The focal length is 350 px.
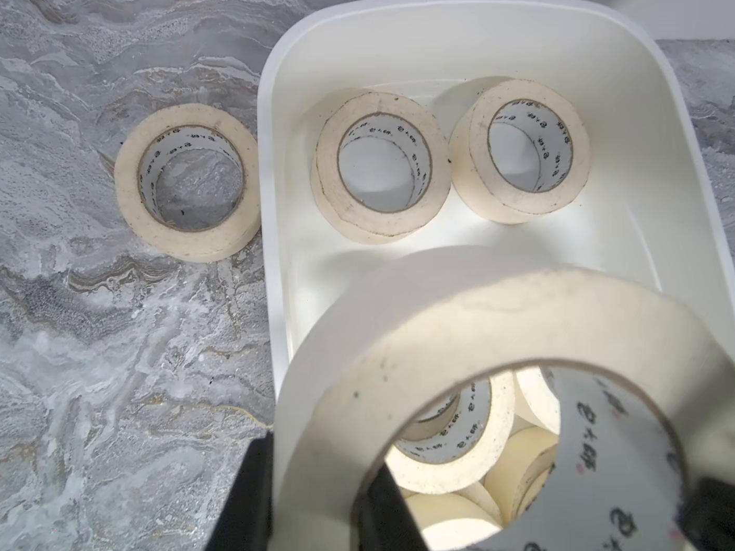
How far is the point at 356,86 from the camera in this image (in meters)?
0.309

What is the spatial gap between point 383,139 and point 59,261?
29.2 cm

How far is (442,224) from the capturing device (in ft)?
1.098

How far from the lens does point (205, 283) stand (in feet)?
0.909

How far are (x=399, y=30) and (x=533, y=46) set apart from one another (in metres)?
0.123

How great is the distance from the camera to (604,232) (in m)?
0.359

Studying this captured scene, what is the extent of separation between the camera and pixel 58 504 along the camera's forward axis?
9.20 inches

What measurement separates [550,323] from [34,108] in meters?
0.389

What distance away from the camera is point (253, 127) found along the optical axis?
30.0 cm

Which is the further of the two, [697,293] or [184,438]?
[697,293]

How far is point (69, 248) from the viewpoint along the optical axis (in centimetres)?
25.1

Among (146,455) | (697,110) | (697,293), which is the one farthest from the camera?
(697,110)

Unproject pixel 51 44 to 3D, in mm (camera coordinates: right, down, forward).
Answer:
(-275, -189, 262)

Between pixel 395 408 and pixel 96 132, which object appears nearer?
pixel 395 408

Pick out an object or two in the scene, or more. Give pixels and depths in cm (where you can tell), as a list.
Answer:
- loose roll [198,242]: 24.5 cm
- storage box [625,273]

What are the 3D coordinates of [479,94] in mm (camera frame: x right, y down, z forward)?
(103, -161, 348)

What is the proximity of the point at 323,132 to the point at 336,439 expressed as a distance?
0.827ft

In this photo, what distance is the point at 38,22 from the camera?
0.856 feet
